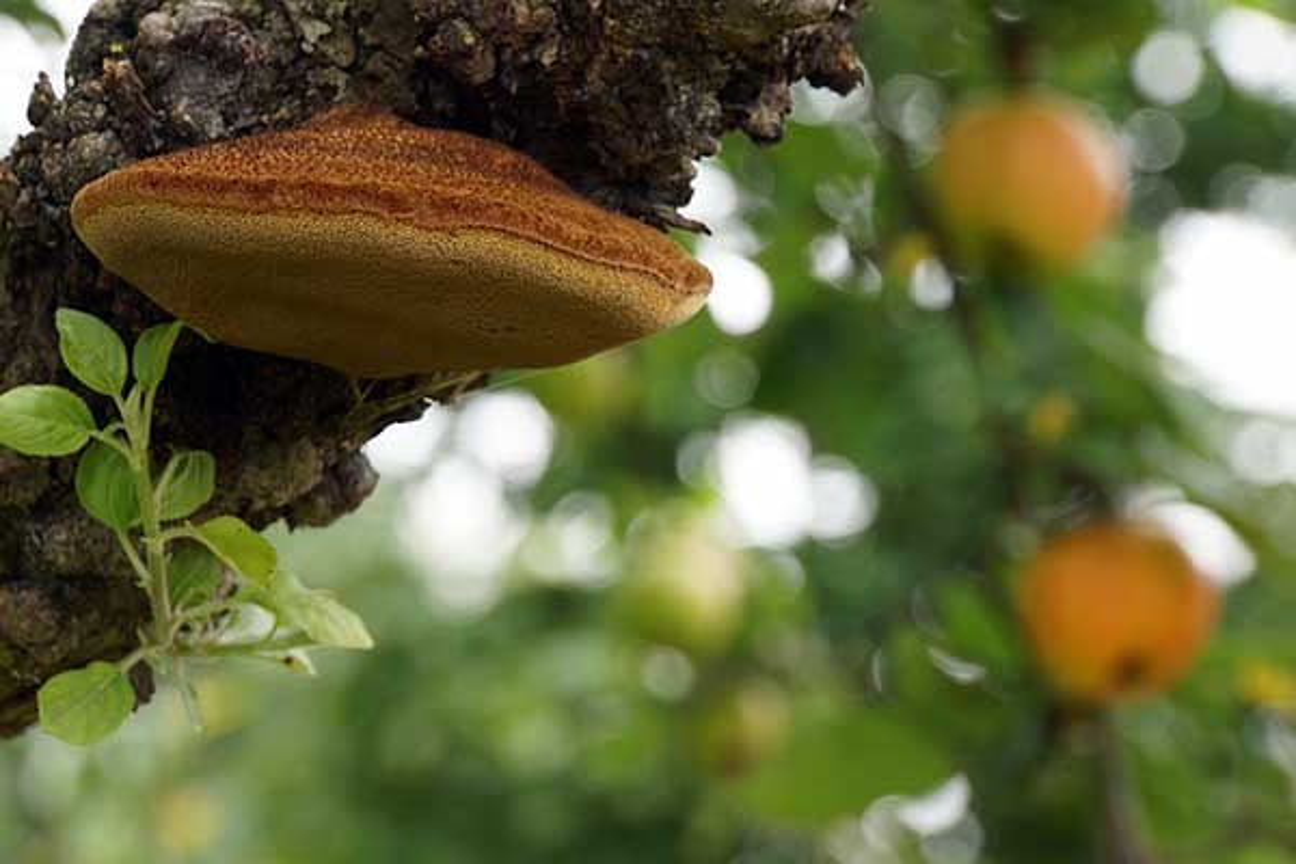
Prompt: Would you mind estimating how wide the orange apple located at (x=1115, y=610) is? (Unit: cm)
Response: Somewhere near 7.2 cm.

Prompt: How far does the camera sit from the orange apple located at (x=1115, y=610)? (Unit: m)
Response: Somewhere near 1.103 m.

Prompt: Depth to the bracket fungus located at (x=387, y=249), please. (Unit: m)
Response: The depth is 0.603 m.

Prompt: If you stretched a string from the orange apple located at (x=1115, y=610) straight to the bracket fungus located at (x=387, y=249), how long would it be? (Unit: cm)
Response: Looks like 55.7 cm.

